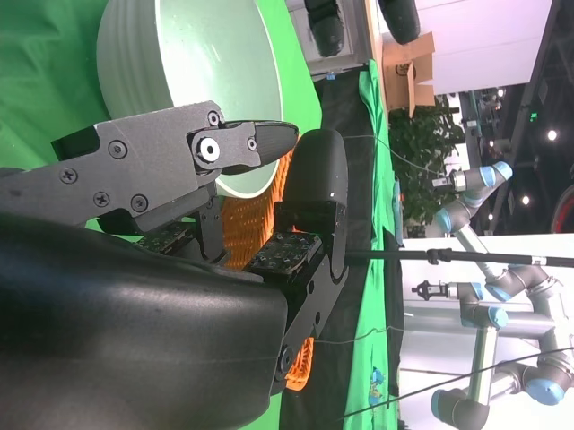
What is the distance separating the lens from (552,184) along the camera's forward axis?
4.947 metres

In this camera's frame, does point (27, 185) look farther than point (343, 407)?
No

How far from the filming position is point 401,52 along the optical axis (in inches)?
89.23

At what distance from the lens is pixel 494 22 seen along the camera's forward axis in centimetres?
215.7

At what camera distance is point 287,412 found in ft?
2.664

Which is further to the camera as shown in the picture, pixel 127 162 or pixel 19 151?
pixel 19 151

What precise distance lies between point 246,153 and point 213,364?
0.077 m

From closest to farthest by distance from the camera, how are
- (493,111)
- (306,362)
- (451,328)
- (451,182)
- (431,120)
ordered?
(306,362), (451,182), (451,328), (431,120), (493,111)

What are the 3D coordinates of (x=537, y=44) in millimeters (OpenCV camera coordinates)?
(1615, -1114, 2260)

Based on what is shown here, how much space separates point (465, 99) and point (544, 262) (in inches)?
200.22

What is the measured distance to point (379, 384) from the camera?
0.936m

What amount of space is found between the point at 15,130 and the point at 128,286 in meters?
0.198

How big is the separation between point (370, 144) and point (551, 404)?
4.046ft

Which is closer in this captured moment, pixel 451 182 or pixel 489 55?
pixel 451 182

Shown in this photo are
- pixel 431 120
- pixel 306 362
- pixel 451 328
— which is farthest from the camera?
pixel 431 120

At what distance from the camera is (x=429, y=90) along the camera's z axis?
8.078ft

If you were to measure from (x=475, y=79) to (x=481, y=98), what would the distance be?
3.014 metres

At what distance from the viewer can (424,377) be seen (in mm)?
1765

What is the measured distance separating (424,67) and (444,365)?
73.14 inches

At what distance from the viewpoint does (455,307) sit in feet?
5.155

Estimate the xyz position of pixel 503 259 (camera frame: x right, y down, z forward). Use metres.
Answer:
(0.522, 0.111, 0.850)

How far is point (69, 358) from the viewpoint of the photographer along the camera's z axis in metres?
0.063

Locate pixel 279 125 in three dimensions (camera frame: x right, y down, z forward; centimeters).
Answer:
(-0.5, -3.9, 15.2)
